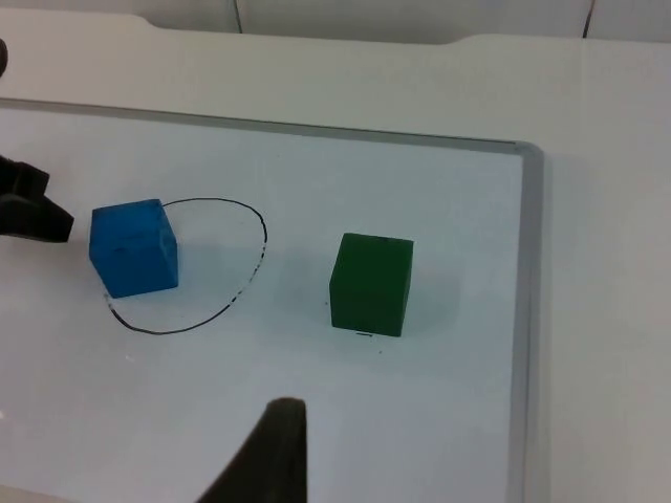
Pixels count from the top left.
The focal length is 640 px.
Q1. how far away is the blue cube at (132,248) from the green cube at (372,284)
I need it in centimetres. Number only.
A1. 17

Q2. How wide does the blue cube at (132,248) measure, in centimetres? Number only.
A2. 6

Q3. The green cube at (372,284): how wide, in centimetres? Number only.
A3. 5

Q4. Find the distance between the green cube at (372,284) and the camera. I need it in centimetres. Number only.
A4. 41

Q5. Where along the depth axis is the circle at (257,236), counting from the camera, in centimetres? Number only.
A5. 51

